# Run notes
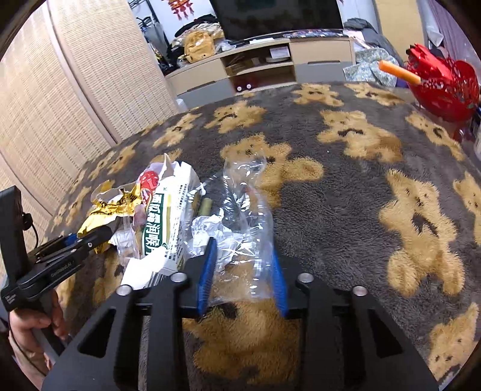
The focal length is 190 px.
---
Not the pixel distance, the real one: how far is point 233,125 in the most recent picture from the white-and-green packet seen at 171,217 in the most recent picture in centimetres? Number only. 20.3
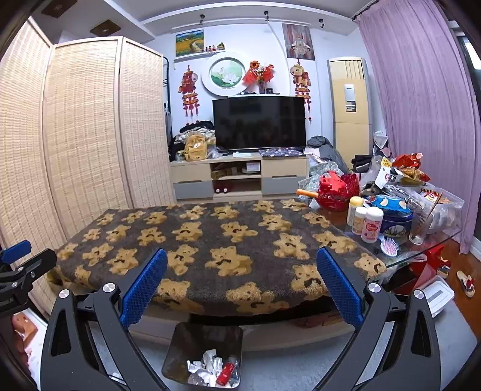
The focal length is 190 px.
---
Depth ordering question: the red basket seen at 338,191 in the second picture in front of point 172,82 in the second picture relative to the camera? Yes
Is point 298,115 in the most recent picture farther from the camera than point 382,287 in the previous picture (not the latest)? Yes
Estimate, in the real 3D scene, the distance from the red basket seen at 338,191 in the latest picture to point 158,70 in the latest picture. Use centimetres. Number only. 145.9
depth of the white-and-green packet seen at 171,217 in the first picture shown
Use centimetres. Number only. 15.3
